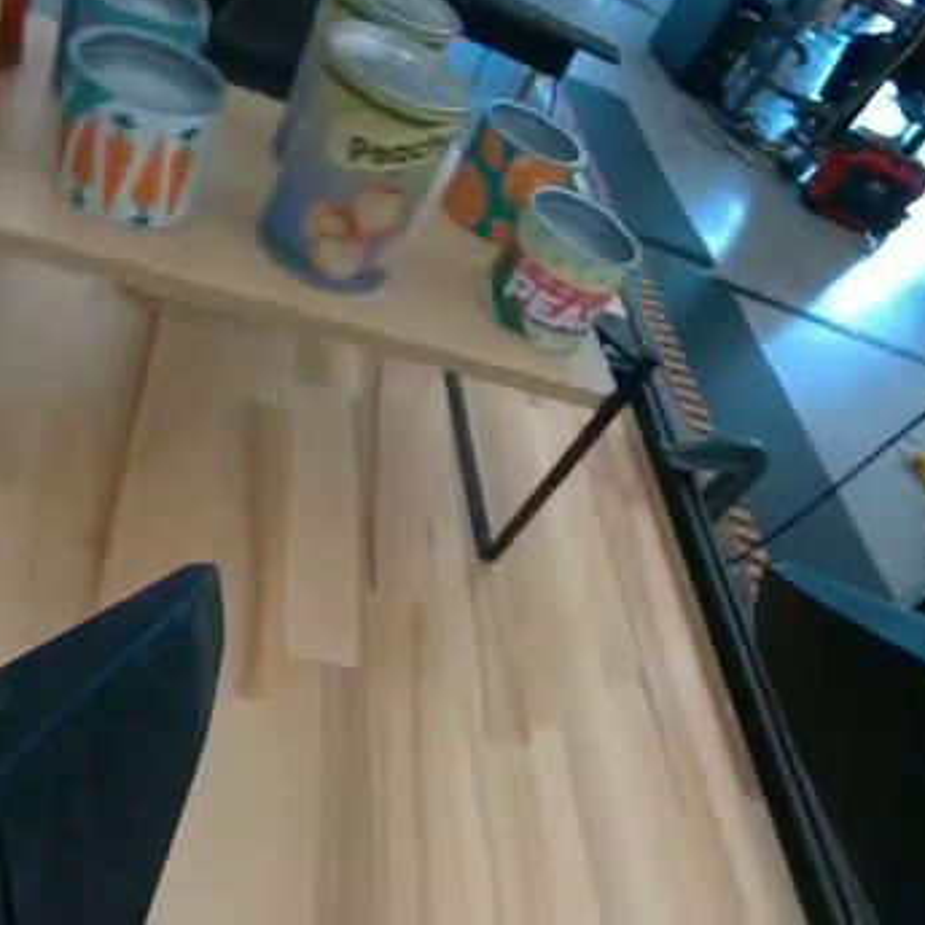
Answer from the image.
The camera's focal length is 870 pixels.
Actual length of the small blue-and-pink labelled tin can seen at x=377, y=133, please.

approximately 11.3 centimeters

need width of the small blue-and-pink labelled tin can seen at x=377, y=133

approximately 6.7 centimeters

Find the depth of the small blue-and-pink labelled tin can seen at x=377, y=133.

approximately 35.7 centimeters

